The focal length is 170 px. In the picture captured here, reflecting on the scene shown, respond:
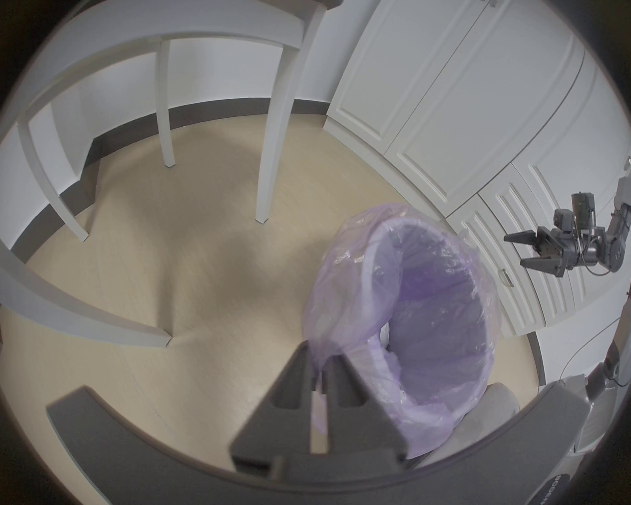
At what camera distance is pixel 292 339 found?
0.305 m

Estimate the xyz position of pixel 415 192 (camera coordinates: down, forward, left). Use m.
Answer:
(-0.280, 0.677, -0.458)

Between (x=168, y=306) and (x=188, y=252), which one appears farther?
(x=188, y=252)

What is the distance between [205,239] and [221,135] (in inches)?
19.30

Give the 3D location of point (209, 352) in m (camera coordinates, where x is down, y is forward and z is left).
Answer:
(0.171, 0.243, 0.184)

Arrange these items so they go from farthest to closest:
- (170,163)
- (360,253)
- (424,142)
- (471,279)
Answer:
(424,142), (170,163), (471,279), (360,253)

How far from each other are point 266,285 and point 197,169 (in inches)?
16.30

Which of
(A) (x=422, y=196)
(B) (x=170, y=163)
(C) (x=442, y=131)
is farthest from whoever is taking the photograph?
(A) (x=422, y=196)

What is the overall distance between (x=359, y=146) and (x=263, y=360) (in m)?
0.935

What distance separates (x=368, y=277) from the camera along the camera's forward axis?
0.366ft

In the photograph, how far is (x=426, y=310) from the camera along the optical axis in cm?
24.5

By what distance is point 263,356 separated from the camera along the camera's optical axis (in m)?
0.272

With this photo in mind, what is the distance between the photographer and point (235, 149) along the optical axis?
51.0cm

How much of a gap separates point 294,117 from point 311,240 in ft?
2.794

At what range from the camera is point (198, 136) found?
48.9 centimetres

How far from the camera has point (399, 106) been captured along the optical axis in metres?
0.514

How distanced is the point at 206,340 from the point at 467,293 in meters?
0.411

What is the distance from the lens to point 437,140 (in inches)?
19.40

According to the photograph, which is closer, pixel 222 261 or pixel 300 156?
pixel 222 261

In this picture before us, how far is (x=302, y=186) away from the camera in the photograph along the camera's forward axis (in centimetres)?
52.0

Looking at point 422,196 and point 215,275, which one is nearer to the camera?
point 215,275

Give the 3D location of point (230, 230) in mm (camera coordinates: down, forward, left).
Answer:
(-53, 364, 192)

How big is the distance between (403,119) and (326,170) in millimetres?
402
